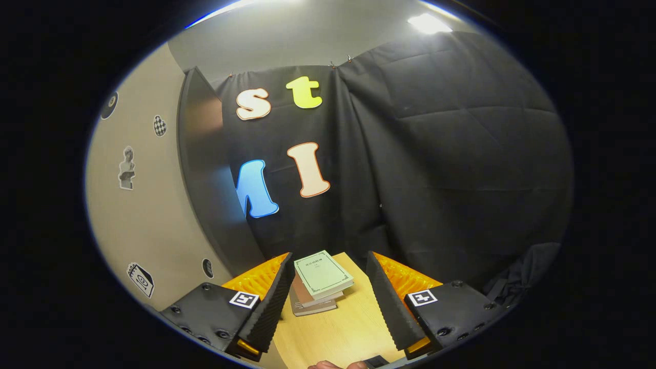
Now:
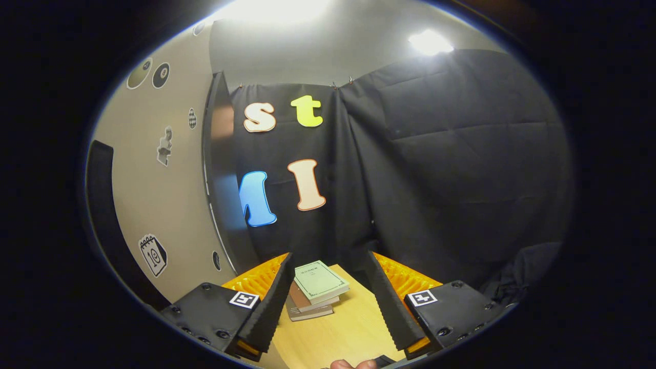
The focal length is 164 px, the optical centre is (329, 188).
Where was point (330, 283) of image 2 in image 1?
[334, 277]
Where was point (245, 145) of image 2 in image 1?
[239, 134]
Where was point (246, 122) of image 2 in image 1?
[238, 110]
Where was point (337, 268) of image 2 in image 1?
[343, 258]
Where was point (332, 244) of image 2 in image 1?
[339, 231]
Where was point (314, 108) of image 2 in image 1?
[312, 89]
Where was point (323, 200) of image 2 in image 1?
[327, 184]
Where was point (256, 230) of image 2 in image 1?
[258, 222]
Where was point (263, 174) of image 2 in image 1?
[261, 162]
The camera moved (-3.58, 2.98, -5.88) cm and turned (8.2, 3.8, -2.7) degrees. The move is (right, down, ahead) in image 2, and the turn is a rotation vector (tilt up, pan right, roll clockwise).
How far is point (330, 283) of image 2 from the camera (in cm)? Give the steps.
In image 1: (334, 277)
Lens distortion: too large to triangulate
Estimated depth ≈ 53.1 cm
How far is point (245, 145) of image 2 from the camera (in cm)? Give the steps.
In image 1: (239, 134)
Lens distortion: too large to triangulate
Estimated depth ≈ 74.7 cm
